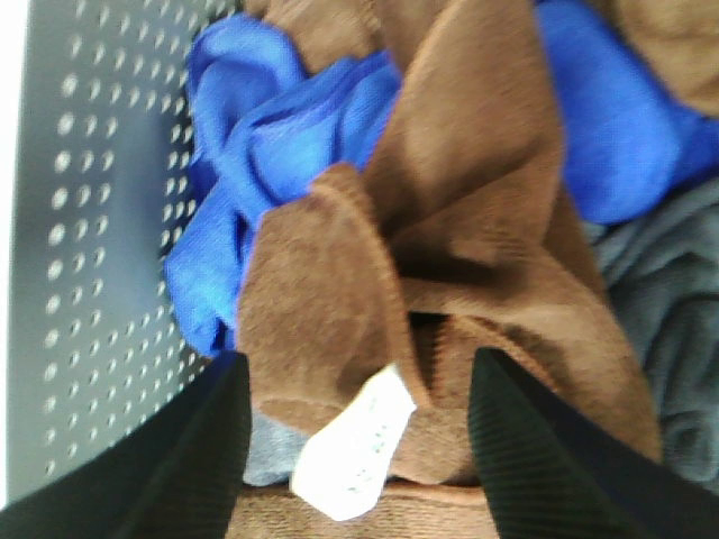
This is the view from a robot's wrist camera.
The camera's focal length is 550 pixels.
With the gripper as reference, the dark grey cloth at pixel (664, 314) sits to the right.
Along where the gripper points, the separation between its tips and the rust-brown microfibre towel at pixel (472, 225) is 0.04 m.
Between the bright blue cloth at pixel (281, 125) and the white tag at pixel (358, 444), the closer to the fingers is the white tag.
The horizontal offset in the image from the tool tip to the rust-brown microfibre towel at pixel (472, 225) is 0.03 m to the right.
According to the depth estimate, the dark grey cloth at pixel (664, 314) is 0.20 m from the camera.
